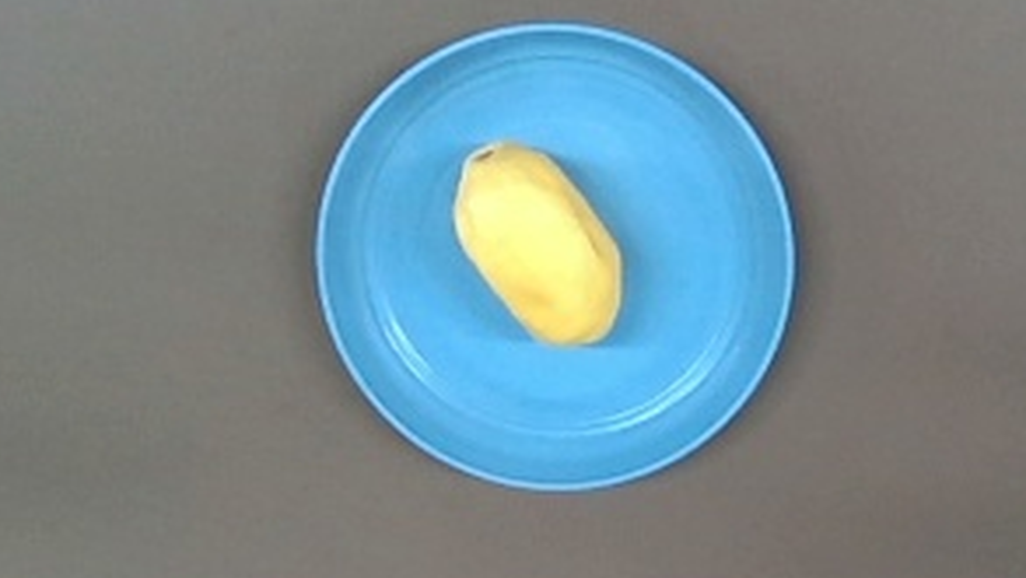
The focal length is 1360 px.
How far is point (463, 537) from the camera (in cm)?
61.2
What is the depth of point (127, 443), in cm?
60.4
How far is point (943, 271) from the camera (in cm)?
58.1
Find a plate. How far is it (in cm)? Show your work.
Location: (677, 173)
Edges: (316, 255), (793, 255)
Size in the image = 793 - 316 = 477 px
Actual size ≈ 19.9 cm
Distance from the camera = focal length * actual size / size in the image = 1360 * 19.9 / 477 = 56.7 cm
